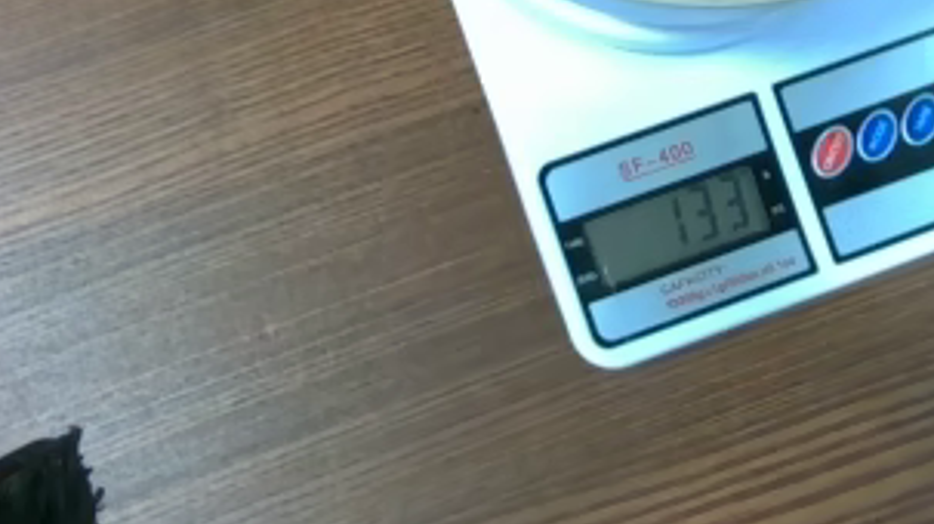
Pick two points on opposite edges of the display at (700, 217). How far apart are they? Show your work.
Real size ≈ 5.0 cm
Endpoints: (597, 257), (759, 196)
Size in the image = √((759 − 597)² + (257 − 196)²) = 173 px
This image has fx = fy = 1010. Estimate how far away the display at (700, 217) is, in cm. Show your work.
Depth = focal length × real size / size in the image = 1010 × 5.0 / 173 = 29.2 cm
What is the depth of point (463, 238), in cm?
30.5
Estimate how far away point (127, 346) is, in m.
0.297
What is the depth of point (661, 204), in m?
0.289
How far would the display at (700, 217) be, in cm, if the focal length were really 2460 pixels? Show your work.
Depth = focal length × real size / size in the image = 2460 × 5.0 / 173 = 71.1 cm
